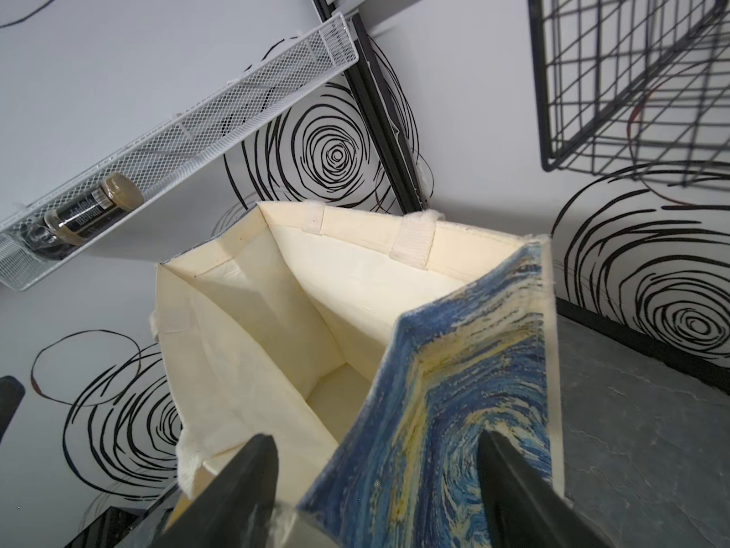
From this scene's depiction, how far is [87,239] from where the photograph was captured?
342 mm

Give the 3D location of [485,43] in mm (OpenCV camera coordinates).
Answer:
(132, -235, 328)

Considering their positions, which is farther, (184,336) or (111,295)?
(111,295)

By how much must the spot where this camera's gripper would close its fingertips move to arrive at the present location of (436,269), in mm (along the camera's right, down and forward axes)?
(47, -53, 120)

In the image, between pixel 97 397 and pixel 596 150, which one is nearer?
pixel 596 150

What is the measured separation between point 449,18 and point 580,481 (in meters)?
0.474

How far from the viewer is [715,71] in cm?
20.5

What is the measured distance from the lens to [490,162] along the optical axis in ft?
1.404

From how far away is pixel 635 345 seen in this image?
0.351 m

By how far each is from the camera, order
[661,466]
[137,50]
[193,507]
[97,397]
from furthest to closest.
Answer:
[97,397] → [137,50] → [661,466] → [193,507]

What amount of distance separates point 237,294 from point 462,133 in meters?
0.367

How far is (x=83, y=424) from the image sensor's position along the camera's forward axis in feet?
1.580

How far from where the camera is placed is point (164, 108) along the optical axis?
1.332 feet

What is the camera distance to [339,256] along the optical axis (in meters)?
0.301

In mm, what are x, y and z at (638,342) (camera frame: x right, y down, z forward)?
(328, 77, 354)

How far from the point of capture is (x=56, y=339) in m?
0.432

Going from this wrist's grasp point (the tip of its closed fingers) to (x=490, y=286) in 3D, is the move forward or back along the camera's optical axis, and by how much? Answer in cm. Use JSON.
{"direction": "forward", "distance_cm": 3.6}

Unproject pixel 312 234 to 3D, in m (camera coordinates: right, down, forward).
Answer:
(-0.054, -0.039, 0.321)

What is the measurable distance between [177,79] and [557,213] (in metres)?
0.513

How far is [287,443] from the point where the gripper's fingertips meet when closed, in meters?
0.118

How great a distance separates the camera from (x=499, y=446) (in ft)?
0.272

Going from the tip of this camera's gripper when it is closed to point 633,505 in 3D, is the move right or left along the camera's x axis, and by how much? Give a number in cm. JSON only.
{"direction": "right", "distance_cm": 23.1}

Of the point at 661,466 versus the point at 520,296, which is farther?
the point at 661,466

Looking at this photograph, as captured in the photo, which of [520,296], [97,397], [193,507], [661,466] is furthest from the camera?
[97,397]

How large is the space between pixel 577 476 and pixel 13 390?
0.461m

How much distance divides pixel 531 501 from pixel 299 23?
554mm

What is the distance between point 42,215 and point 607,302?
2.137 feet
